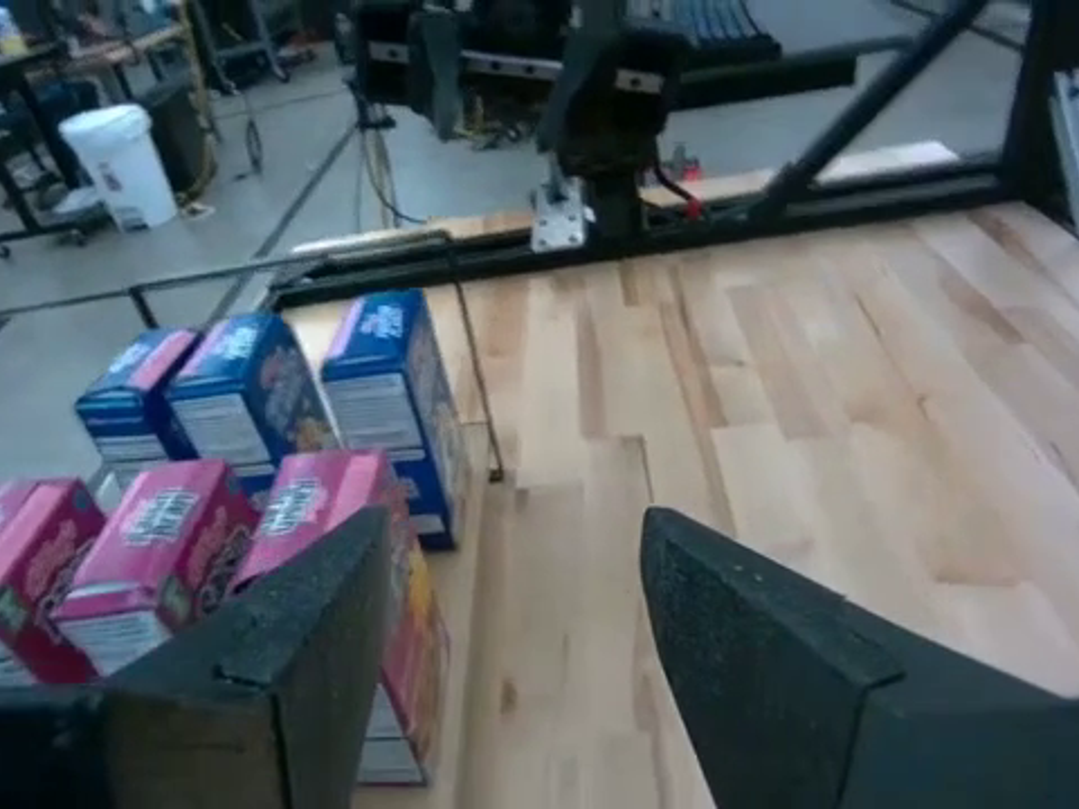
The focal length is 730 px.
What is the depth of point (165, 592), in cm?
24.4
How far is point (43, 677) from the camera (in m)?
0.272
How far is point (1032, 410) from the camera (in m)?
0.446
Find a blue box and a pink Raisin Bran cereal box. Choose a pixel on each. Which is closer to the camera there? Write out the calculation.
Blue box: at (383, 371), depth ≈ 32.7 cm
Pink Raisin Bran cereal box: at (338, 482), depth ≈ 26.2 cm
Depths: 26.2 < 32.7
Closer to the camera: pink Raisin Bran cereal box
